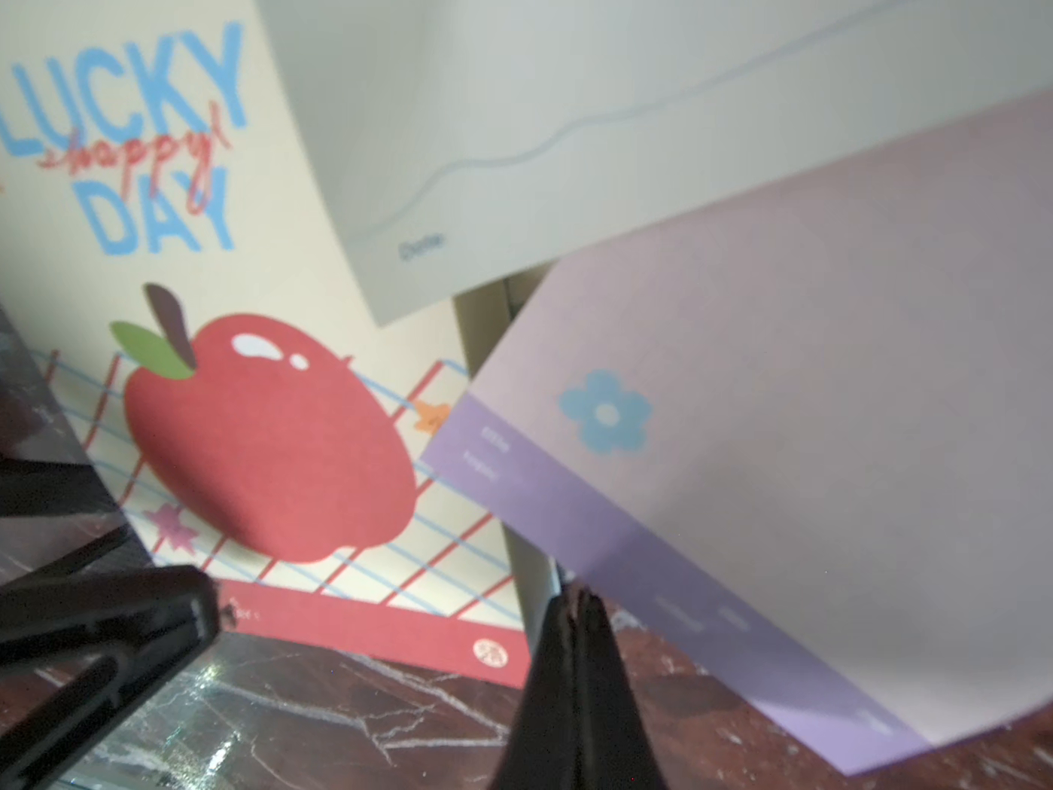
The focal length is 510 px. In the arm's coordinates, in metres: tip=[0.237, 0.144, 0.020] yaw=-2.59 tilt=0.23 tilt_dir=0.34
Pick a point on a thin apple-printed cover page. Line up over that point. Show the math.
Thin apple-printed cover page: at (74, 79)
Going straight down, the gripper lands at: (574, 616)
Gap right in the picture ≈ -0.072 m
Gap up in the picture ≈ 0.085 m
Picture right, in the arm's axes = (cos(yaw), sin(yaw)) = (cos(-2.59), sin(-2.59)) = (-0.852, -0.524)
Picture up, in the arm's axes = (-sin(yaw), cos(yaw)) = (0.524, -0.852)
Move = gap right × picture right + gap up × picture up = -0.072 × (-0.852, -0.524) + 0.085 × (0.524, -0.852) = (0.106, -0.035) m
Goal = tip + move = (0.237, 0.144) + (0.106, -0.035) = (0.343, 0.109) m
Length of the move = √(0.106² + (-0.035)²) = 0.112 m
Already lined up (within 0.02 m)? 0.112 ≥ 0.02, so no
